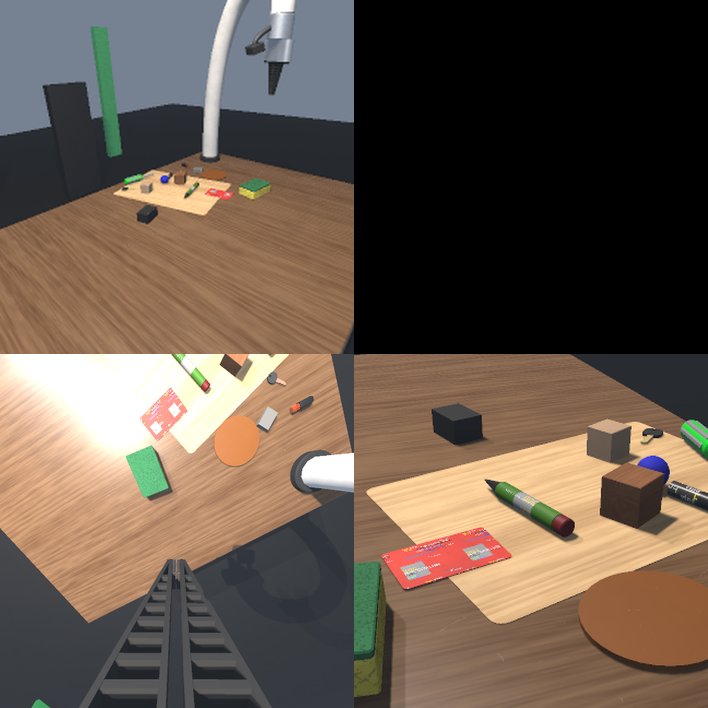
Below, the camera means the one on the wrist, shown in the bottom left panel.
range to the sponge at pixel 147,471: 14.6 in
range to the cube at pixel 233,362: 12.7 in
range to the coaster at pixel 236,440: 15.2 in
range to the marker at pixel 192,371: 13.2 in
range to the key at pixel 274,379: 14.0 in
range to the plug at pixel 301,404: 14.2 in
